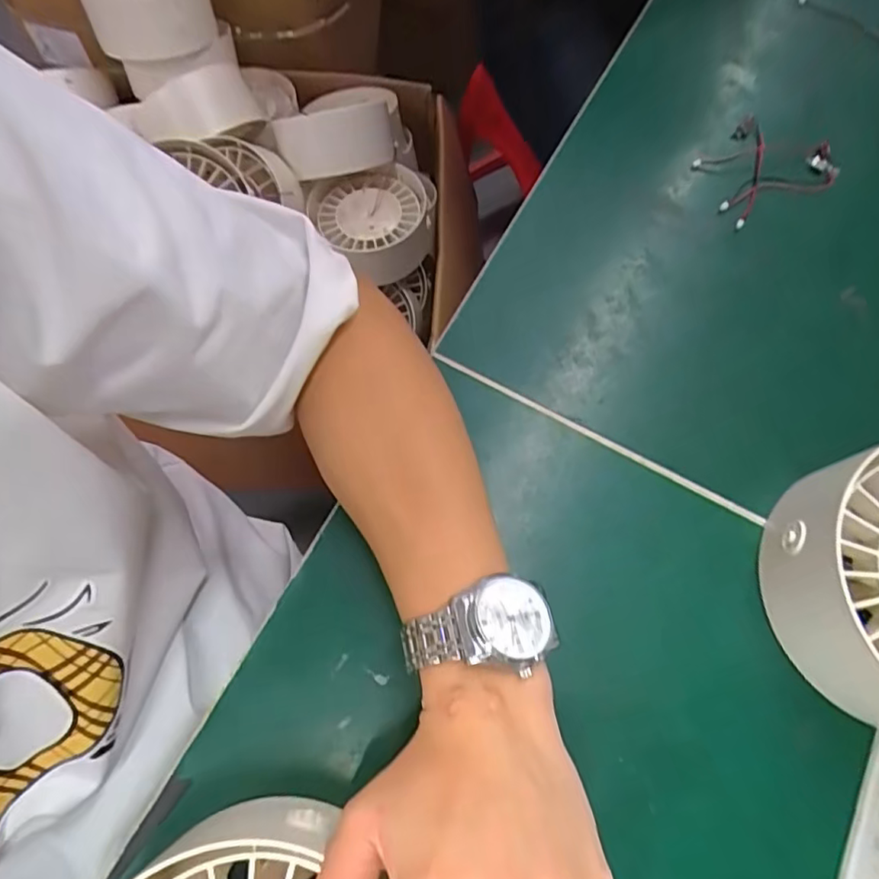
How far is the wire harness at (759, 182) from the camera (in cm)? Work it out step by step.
Edges: (717, 209), (832, 155)
Physical span ≈ 9.0 cm
Span in the image = √((832 − 717)² + (209 − 155)²) = 127 px
Focal length ≈ 580 px
Distance = focal length × physical span / span in the image = 580 × 9.0 / 127 = 41.1 cm
